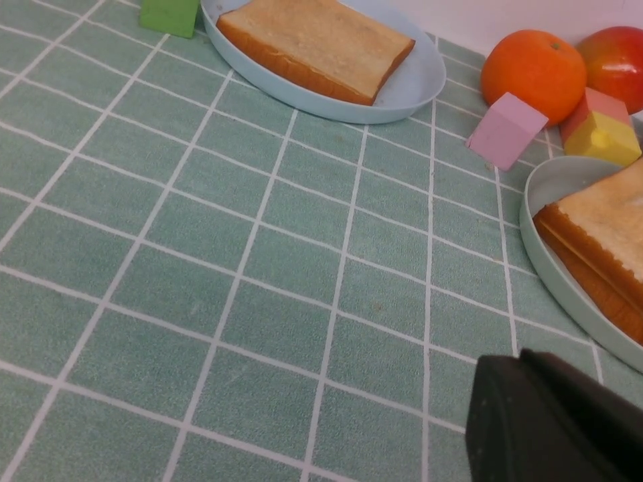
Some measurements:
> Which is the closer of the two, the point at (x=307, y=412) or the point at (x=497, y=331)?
The point at (x=307, y=412) is the nearer one.
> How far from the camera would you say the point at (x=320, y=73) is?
That's 38.1 centimeters.
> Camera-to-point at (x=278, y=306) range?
It's 26.8 centimeters away.
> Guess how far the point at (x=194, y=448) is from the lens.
21.0 centimeters from the camera.
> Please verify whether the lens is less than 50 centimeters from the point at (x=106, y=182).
Yes
